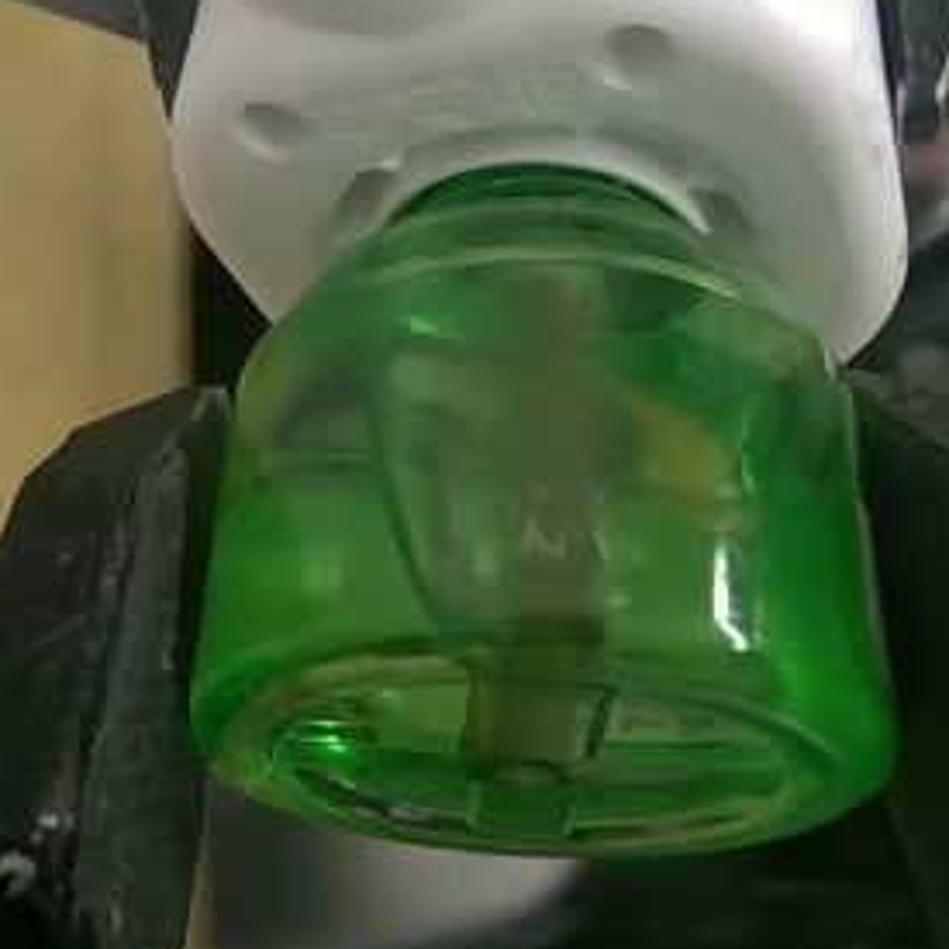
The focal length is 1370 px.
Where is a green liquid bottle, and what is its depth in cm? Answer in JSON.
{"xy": [533, 515], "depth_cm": 7.0}
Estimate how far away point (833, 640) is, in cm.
7.3
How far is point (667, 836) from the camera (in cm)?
9.6
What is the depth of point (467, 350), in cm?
7.7
